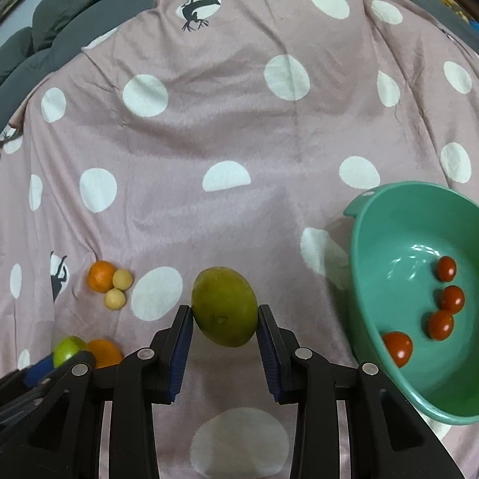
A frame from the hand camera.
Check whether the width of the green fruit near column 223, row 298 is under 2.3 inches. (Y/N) Y
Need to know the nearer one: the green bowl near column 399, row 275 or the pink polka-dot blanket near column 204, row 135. The green bowl
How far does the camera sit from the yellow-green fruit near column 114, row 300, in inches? 9.3 inches
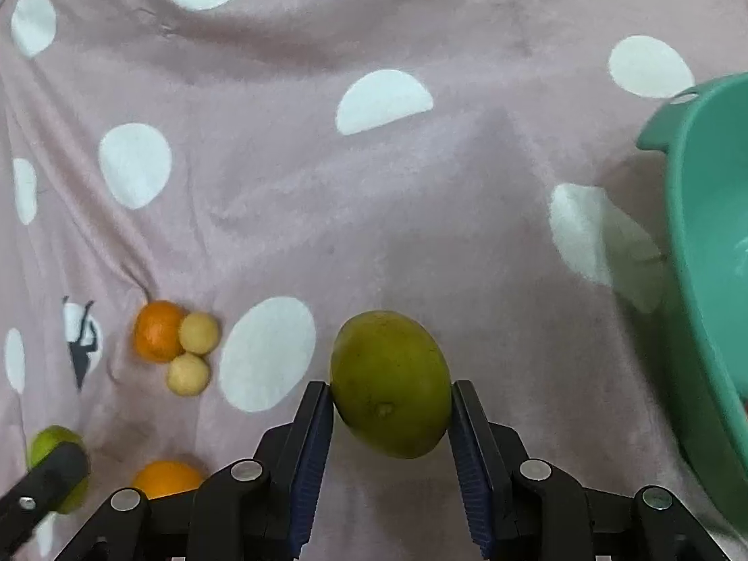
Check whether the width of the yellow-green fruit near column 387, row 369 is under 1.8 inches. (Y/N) Y
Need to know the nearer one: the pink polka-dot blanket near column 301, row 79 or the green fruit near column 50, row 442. The green fruit
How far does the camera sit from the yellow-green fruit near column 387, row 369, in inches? 4.1 inches
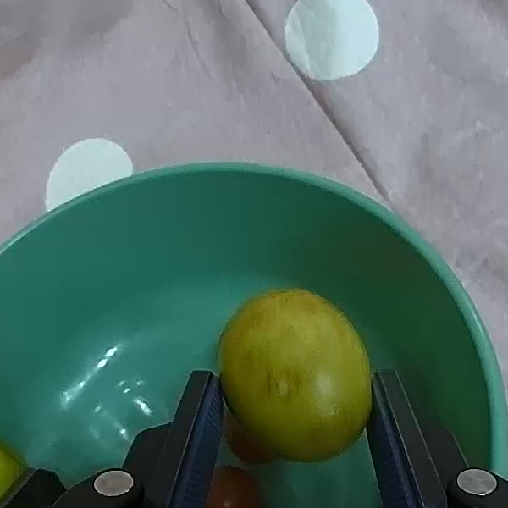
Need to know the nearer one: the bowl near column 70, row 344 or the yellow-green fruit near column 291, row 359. The yellow-green fruit
